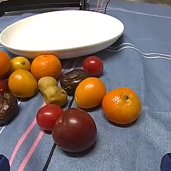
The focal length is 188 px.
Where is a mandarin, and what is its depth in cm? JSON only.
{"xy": [120, 106], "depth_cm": 19.4}
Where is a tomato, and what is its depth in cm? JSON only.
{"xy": [49, 116], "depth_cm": 19.3}
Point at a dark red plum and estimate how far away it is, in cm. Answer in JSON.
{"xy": [74, 130], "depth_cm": 16.3}
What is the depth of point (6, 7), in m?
0.55
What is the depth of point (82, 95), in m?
0.22
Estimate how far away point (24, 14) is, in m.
0.56
